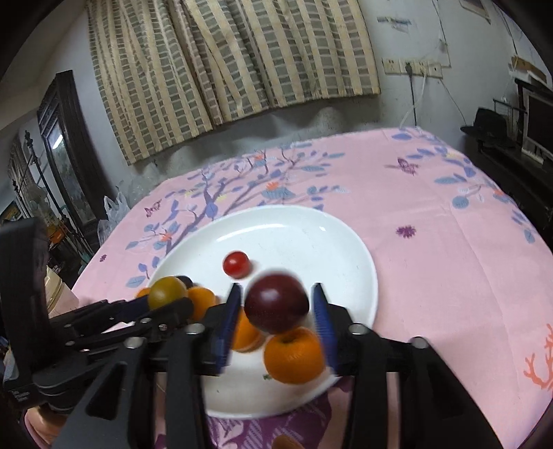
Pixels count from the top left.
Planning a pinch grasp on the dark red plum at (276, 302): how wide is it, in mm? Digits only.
36
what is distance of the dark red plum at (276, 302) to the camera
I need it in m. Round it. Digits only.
0.11
